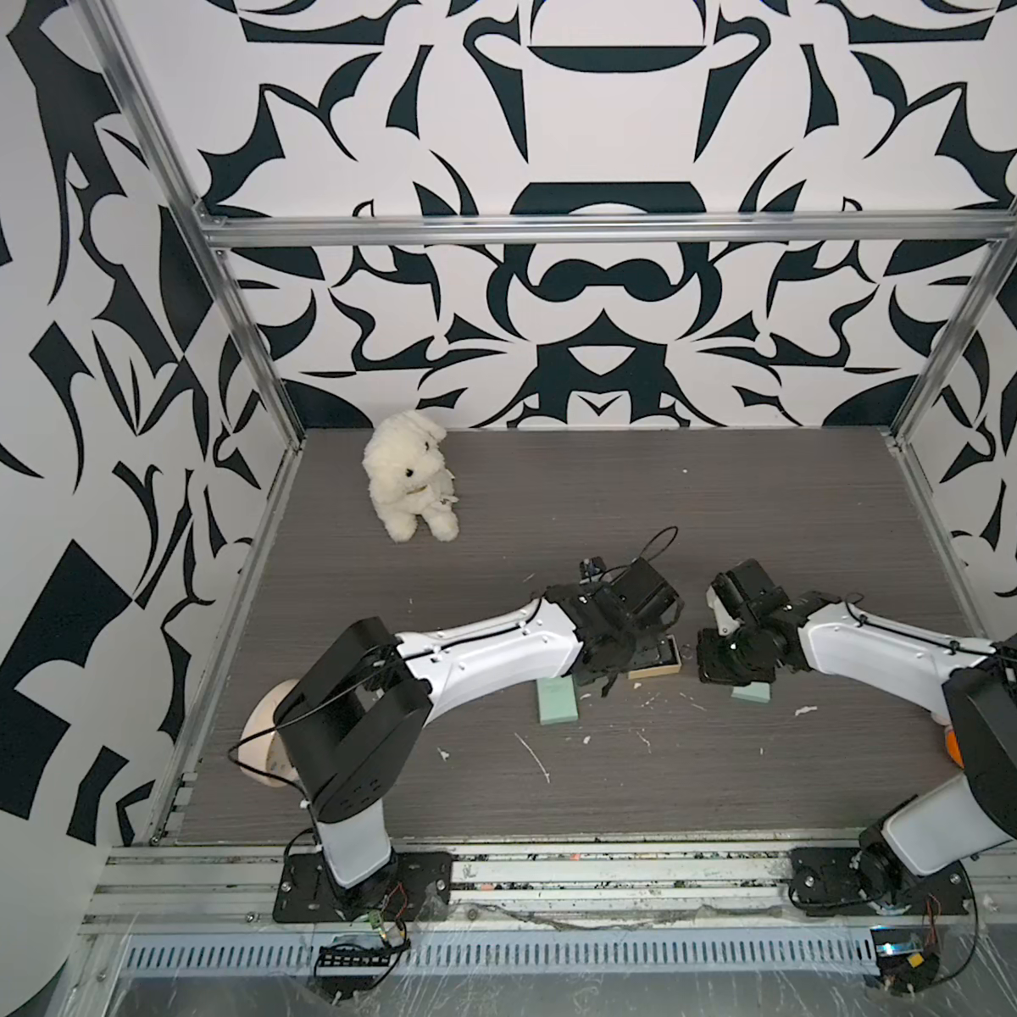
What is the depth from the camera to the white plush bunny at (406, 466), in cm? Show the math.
Opposite edges: (397, 411), (416, 521)
Physical size ≈ 17.9 cm
Size in the image = √((416 − 397)² + (521 − 411)²) = 112 px
Focal length ≈ 640 px
Distance = focal length × physical size / size in the image = 640 × 17.9 / 112 = 102.3 cm
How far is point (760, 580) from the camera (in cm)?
75.2
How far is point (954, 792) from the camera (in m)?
0.544
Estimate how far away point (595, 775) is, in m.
0.840
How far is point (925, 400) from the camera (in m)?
1.181
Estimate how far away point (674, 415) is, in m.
1.256
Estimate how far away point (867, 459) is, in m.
1.236
